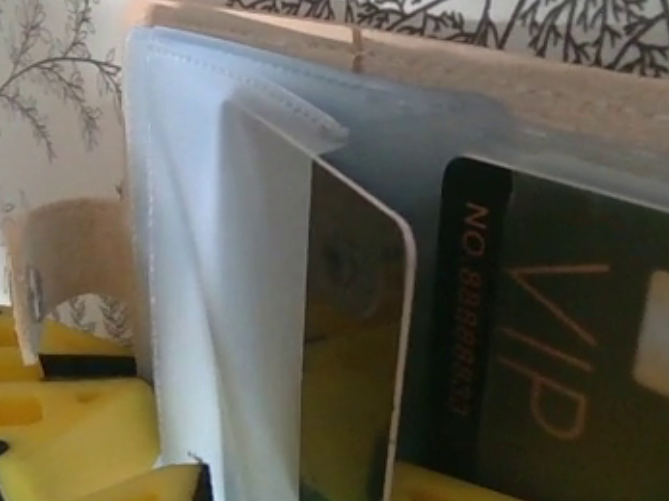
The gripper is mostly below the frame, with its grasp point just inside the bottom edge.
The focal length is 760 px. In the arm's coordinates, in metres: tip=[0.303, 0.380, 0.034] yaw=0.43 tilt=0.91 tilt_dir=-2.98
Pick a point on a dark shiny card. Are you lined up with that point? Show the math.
Dark shiny card: at (349, 365)
Where the gripper would land, going straight down: (315, 480)
Gap right in the image ~ 0.005 m
Gap up in the image ~ 0.018 m
Image right, in the arm's axes = (cos(yaw), sin(yaw)) = (cos(0.43), sin(0.43)) = (0.909, 0.417)
Image up, in the arm's axes = (-sin(yaw), cos(yaw)) = (-0.417, 0.909)
Move = gap right * image right + gap up * image up = 0.005 * (0.909, 0.417) + 0.018 * (-0.417, 0.909) = (-0.003, 0.018) m
Target = tip + move = (0.303, 0.380) + (-0.003, 0.018) = (0.300, 0.398) m
Length of the move = sqrt((-0.003)**2 + 0.018**2) = 0.018 m
Lined up (within 0.02 m)? 0.018 < 0.02, so yes
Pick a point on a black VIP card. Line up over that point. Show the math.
Black VIP card: at (615, 345)
Where the gripper would land, going straight down: (315, 480)
Gap right in the image ~ 0.034 m
Gap up in the image ~ 0.028 m
Image right, in the arm's axes = (cos(yaw), sin(yaw)) = (cos(0.43), sin(0.43)) = (0.909, 0.417)
Image up, in the arm's axes = (-sin(yaw), cos(yaw)) = (-0.417, 0.909)
Move = gap right * image right + gap up * image up = 0.034 * (0.909, 0.417) + 0.028 * (-0.417, 0.909) = (0.019, 0.040) m
Target = tip + move = (0.303, 0.380) + (0.019, 0.040) = (0.322, 0.420) m
Length of the move = sqrt(0.019**2 + 0.040**2) = 0.044 m
Lined up to begin with (within 0.02 m)? 0.044 >= 0.02, so no
